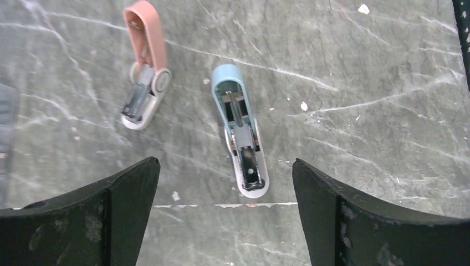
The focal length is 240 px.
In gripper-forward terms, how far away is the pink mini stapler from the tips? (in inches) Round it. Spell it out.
four inches
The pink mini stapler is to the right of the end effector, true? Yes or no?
no
